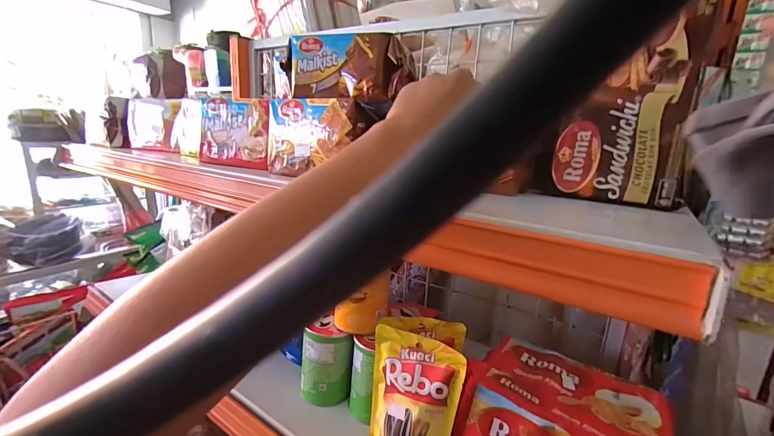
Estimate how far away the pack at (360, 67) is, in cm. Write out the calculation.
Opposite edges: (288, 66), (415, 66)
Actual size ≈ 12.4 cm
Size in the image = 415 − 288 = 127 px
Focal length ≈ 370 px
Distance = focal length × actual size / size in the image = 370 × 12.4 / 127 = 36.1 cm
